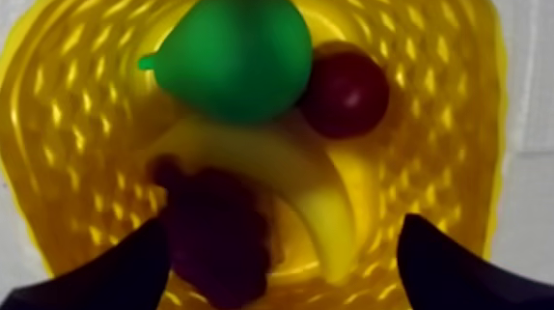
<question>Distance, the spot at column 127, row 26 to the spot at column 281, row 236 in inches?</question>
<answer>6 in</answer>
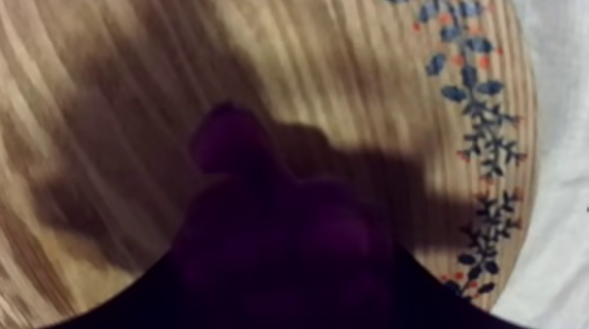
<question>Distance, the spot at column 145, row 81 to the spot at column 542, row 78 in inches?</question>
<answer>5 in</answer>
